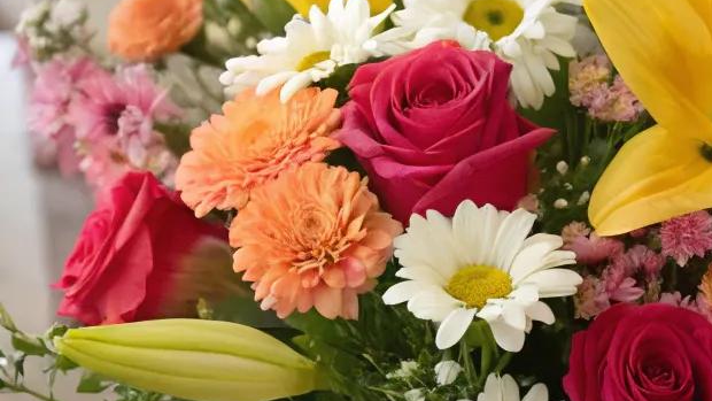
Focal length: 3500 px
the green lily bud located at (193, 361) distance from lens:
1.4 m
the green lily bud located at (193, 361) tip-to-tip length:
0.1 m
